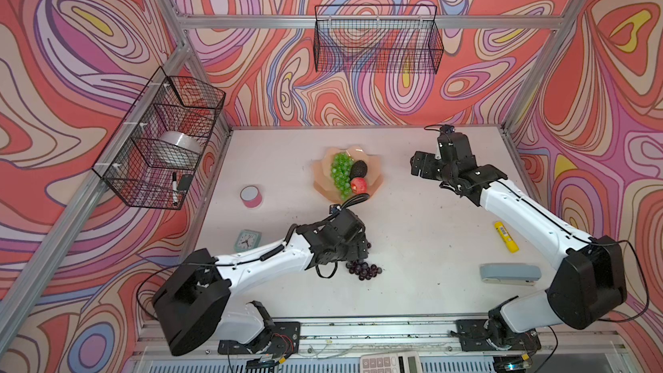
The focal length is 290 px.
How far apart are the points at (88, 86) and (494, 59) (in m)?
1.168
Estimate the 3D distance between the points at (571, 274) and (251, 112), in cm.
113.2
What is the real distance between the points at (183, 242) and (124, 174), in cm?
37.5
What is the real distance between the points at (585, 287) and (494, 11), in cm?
83.6
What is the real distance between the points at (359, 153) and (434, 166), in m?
0.381
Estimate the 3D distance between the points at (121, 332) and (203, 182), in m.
0.509
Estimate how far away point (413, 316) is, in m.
0.795
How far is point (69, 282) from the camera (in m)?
0.578
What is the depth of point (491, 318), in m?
0.679
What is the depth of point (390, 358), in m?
0.705
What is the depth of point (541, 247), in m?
0.486
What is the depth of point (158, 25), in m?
0.852
